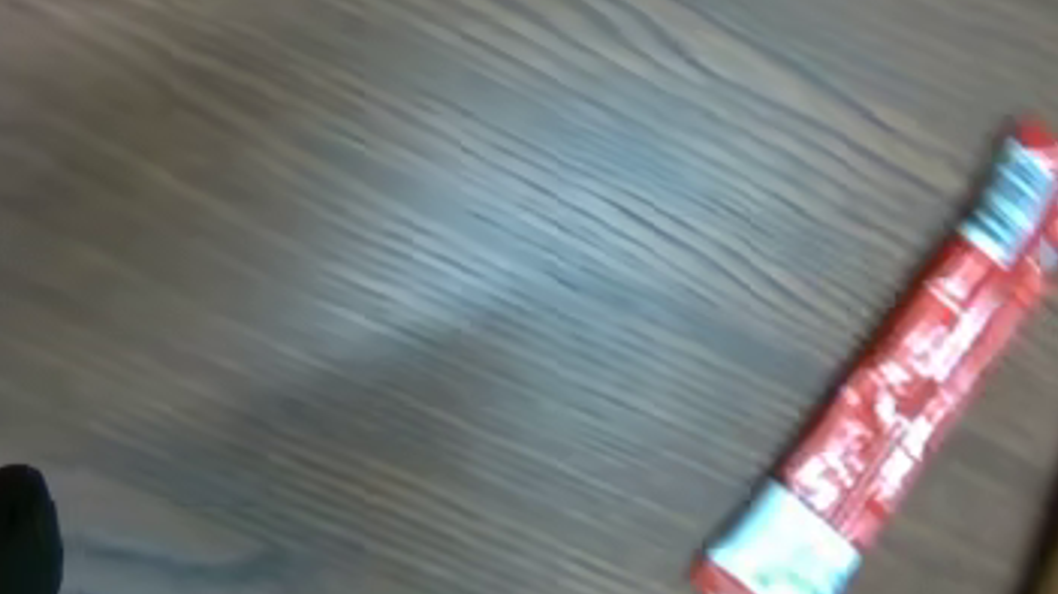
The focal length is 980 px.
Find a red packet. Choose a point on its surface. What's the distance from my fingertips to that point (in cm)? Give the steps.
Where the fingertips would meet: pixel (551, 523), depth ≈ 9.5 cm
Red packet: pixel (776, 565), depth ≈ 24.3 cm
Forward = object depth − fingertip depth = 24.3 − 9.5 = 14.8 cm
Right of the fingertips ≈ 5.4 cm
Down from the fingertips ≈ 6.3 cm
Distance = √(forward² + right² + down²) = √(14.8² + 5.4² + 6.3²) = 17.0 cm
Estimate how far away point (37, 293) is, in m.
0.215
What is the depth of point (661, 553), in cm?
24.3
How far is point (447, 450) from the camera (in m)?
0.233
